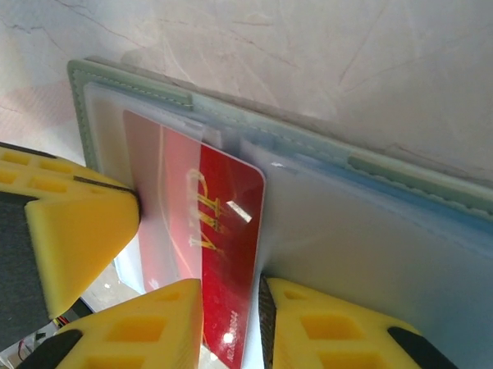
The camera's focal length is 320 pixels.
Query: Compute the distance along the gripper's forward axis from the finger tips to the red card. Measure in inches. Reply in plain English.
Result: I'd say 0.5 inches.
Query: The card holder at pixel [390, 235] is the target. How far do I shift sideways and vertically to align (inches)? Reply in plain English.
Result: Correction is 1.2 inches right and 1.3 inches up.
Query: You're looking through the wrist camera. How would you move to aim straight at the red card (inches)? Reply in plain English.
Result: Slide 0.3 inches left and 1.0 inches up.
